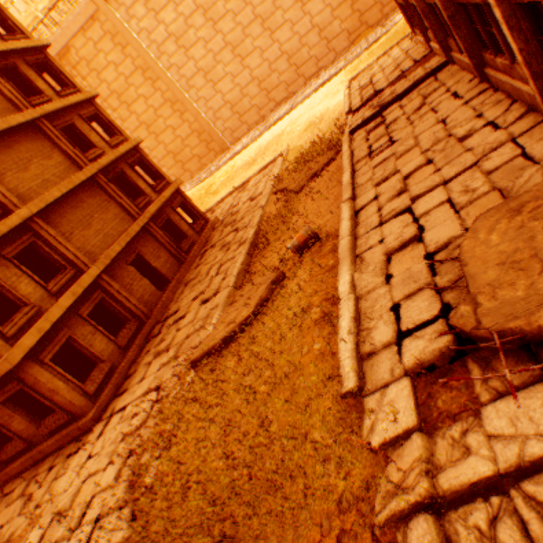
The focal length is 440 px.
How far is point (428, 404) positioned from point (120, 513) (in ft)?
25.2

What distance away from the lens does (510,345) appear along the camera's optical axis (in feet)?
15.8

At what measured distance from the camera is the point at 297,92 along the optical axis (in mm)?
46240

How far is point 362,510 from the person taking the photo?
5169 millimetres

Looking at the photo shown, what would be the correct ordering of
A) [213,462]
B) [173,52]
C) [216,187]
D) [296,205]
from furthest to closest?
1. [173,52]
2. [216,187]
3. [296,205]
4. [213,462]

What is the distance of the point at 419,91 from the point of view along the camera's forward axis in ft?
55.0

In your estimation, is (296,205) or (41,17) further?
(41,17)

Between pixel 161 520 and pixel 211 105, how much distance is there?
4670 centimetres

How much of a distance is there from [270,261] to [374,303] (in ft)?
26.0

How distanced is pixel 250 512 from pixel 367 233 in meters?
6.38

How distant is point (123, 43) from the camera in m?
47.2

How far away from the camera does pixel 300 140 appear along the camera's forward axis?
2986 centimetres

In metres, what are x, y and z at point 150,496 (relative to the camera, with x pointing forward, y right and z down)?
(8.94, -2.23, 4.34)

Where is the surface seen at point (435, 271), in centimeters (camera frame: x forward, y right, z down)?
(731, 288, 0)

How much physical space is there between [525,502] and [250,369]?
5.89m

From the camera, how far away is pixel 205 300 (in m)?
17.3

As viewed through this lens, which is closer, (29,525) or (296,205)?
(29,525)

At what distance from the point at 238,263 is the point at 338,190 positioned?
4811 millimetres

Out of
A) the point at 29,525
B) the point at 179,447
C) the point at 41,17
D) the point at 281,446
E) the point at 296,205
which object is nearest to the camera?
the point at 281,446

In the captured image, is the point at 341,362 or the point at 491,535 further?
the point at 341,362

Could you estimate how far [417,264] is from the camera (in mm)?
7768

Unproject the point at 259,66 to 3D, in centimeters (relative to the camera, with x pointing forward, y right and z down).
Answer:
(4600, -92, -2115)

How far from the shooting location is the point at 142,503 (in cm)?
927
